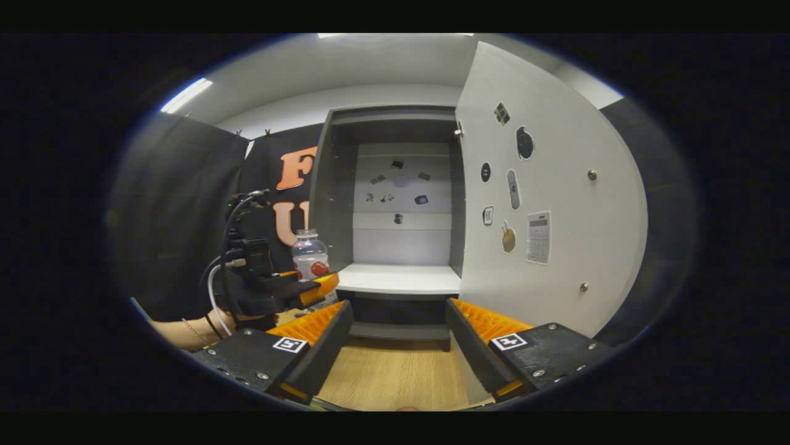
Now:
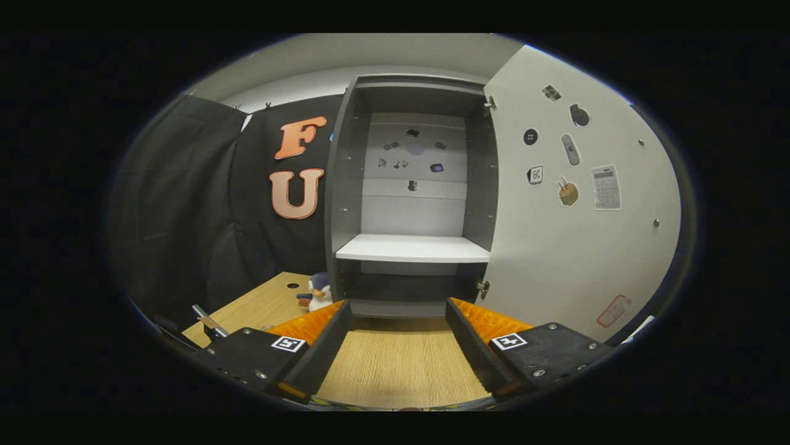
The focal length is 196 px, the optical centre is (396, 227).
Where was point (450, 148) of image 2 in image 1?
[434, 178]
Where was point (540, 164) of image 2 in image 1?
[491, 204]
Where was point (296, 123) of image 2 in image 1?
[294, 153]
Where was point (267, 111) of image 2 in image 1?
[267, 138]
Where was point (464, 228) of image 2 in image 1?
[450, 258]
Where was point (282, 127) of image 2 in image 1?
[282, 157]
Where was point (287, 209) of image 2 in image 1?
[290, 238]
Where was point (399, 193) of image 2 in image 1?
[386, 226]
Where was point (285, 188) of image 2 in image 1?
[287, 218]
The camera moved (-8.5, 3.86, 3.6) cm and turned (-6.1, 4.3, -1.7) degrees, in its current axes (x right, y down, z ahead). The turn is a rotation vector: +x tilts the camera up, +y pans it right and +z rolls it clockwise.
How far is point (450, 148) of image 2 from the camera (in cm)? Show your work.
Match in image 1: (434, 178)
Lens distortion: too large to triangulate
Depth by eye ≈ 54.0 cm
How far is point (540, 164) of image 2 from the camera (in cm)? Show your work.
Match in image 1: (491, 204)
Lens distortion: too large to triangulate
Depth by eye ≈ 20.0 cm
